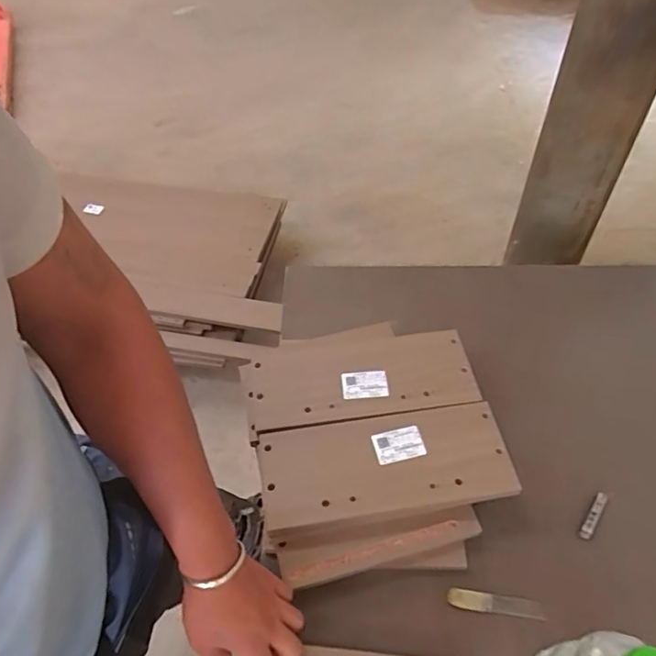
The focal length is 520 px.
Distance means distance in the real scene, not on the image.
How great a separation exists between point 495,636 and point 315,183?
172.9 centimetres

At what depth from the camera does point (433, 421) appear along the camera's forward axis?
65.6cm

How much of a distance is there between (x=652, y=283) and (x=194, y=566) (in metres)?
0.792

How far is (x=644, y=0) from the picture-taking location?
29.90 inches

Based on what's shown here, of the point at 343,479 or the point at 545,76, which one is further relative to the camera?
the point at 545,76

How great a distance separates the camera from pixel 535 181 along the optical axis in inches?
40.21

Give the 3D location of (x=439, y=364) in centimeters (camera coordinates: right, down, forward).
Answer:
(15.3, 5.0, 70.6)

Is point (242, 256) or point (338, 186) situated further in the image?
point (338, 186)

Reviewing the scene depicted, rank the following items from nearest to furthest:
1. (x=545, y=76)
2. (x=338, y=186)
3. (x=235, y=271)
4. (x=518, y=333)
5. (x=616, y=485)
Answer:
(x=616, y=485) → (x=518, y=333) → (x=235, y=271) → (x=338, y=186) → (x=545, y=76)

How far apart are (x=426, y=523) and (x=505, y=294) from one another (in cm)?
43.9

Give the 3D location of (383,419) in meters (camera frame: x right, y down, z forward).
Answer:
(0.072, 0.117, 0.660)

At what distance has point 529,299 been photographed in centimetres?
87.0

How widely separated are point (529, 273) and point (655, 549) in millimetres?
456

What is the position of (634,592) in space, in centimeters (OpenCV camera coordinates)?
(34.9, 30.0, 59.0)

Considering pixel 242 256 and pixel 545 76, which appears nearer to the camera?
pixel 242 256

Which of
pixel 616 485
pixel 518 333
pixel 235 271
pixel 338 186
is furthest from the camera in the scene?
pixel 338 186

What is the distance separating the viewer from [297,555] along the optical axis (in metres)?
0.600

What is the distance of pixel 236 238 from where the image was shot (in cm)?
153.2

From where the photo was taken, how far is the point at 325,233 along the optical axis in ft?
6.217

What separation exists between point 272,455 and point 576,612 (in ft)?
1.270

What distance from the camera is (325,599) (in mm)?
606

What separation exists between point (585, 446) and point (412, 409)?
25.5 centimetres

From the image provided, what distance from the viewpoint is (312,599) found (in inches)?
23.84
